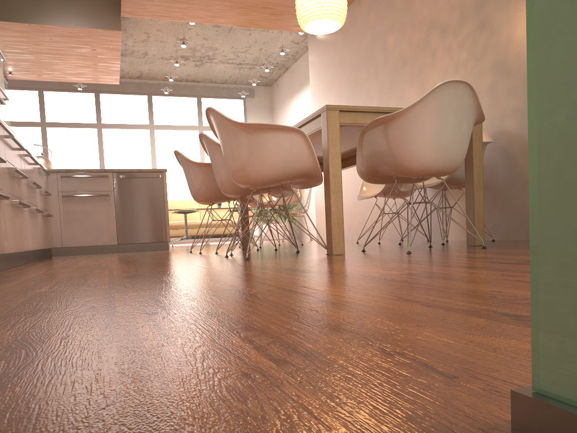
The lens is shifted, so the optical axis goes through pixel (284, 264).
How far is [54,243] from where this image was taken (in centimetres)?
514

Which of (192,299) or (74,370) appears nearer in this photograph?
(74,370)

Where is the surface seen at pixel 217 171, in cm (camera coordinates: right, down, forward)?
(-47, -65, 349)

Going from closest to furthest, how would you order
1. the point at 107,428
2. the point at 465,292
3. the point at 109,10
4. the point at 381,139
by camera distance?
1. the point at 107,428
2. the point at 465,292
3. the point at 381,139
4. the point at 109,10

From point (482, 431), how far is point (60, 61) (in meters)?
7.81

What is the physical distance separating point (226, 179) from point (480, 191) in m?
1.66

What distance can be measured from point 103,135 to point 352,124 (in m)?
8.52

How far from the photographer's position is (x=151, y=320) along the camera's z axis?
0.85 metres

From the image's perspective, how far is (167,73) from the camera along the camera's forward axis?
32.5 ft

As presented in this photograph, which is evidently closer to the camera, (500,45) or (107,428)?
(107,428)

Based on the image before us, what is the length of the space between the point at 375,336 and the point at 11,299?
105 cm

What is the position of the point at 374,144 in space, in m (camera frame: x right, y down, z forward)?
(0.50, -0.67, 2.78)

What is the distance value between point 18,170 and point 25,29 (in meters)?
3.56

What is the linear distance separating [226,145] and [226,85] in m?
8.66

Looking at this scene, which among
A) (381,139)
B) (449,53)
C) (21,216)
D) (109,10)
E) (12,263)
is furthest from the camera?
(109,10)

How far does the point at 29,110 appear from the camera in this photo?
956 centimetres

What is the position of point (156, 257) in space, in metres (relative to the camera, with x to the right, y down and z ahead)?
(-0.92, -0.05, 3.55)

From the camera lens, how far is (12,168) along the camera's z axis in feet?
10.2

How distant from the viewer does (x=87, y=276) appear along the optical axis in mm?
1991

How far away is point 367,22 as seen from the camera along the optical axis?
5.56m

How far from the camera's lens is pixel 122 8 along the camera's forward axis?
5.73 m

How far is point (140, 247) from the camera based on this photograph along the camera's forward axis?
5.44 meters

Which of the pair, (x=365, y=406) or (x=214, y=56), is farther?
(x=214, y=56)
